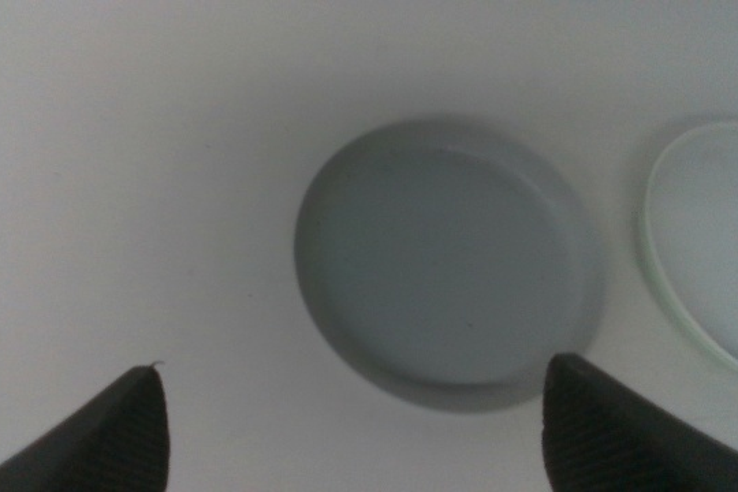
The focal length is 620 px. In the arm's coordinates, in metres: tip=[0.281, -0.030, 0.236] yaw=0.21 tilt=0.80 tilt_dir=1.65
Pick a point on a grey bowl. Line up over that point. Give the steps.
Grey bowl: pixel (446, 260)
Spot straight below the gripper: (296, 474)
Error right in the picture ~ 0.092 m
Error up in the picture ~ 0.120 m
Picture right, in the arm's axes = (cos(yaw), sin(yaw)) = (cos(0.21), sin(0.21)) = (0.978, 0.208)
Picture up, in the arm's axes = (-sin(yaw), cos(yaw)) = (-0.208, 0.978)
Move = error right * picture right + error up * picture up = 0.092 * (0.978, 0.208) + 0.120 * (-0.208, 0.978) = (0.065, 0.136) m
Goal = tip + move = (0.281, -0.030) + (0.065, 0.136) = (0.346, 0.106) m
Length of the move = sqrt(0.065**2 + 0.136**2) = 0.151 m
Already lined up (within 0.02 m)? 0.151 >= 0.02, so no
